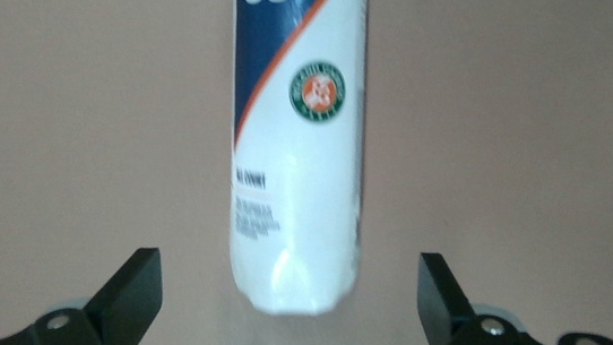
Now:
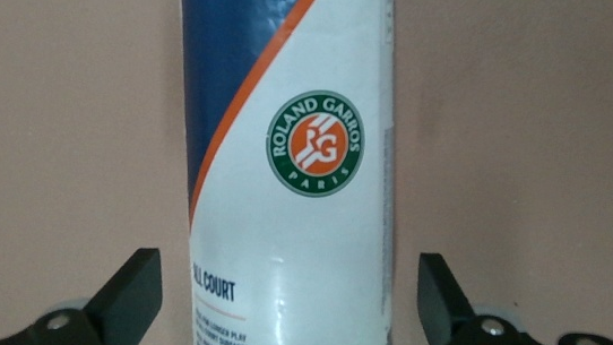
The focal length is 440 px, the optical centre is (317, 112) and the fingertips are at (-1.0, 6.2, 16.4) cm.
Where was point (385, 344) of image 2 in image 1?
[355, 226]
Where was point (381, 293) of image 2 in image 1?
[353, 190]
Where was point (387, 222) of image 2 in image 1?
[358, 146]
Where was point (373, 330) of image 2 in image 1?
[347, 212]
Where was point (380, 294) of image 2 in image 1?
[352, 190]
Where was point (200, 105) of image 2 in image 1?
[246, 67]
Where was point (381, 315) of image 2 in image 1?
[352, 204]
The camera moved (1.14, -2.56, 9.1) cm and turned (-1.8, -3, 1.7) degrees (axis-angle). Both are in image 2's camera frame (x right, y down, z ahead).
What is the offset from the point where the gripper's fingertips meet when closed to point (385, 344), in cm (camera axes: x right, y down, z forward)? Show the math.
In image 1: (355, 226)
Lens distortion: small
Corrected for the turn = (355, 226) rotated by (1.8, 3, -1.7) degrees = (381, 210)
Parallax in y = 210 - 344 = -134 px
Pixels from centre = 210 - 112 = 98 px
Depth = (focal length * move down - pixels from centre * move ahead) / parallax = (440 * (-2.56) - 98 * 9.1) / (-134) = (-1126.4 - 891.8) / (-134) = -2018.2 / (-134) = 15.1 cm
Right of the camera = (x - centre x) * depth / focal length = (385 - 317) * 15.1 / 440 = 2.3 cm
Down from the camera = (y - centre y) * depth / focal length = (344 - 112) * 15.1 / 440 = 8.0 cm
From the fingertips = (right, down, depth) - fingertips = (2.3, 8.0, 15.1) - (-1.0, 6.2, 16.4) = (3.3, 1.8, -1.3) cm
Between the fingers? maybe
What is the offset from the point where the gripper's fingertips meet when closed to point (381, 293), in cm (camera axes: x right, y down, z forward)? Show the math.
In image 1: (353, 190)
Lens distortion: small
Corrected for the turn = (353, 190) rotated by (1.8, 3, -1.7) degrees = (378, 175)
Parallax in y = 175 - 293 = -118 px
Pixels from centre = 175 - 112 = 63 px
Depth = (focal length * move down - pixels from centre * move ahead) / parallax = (440 * (-2.56) - 63 * 9.1) / (-118) = (-1126.4 - 573.3) / (-118) = -1699.7 / (-118) = 14.4 cm
Right of the camera = (x - centre x) * depth / focal length = (381 - 317) * 14.4 / 440 = 2.1 cm
Down from the camera = (y - centre y) * depth / focal length = (293 - 112) * 14.4 / 440 = 5.9 cm
From the fingertips = (right, down, depth) - fingertips = (2.1, 5.9, 14.4) - (-1.0, 6.2, 16.4) = (3.1, -0.3, -2.0) cm
Between the fingers? maybe
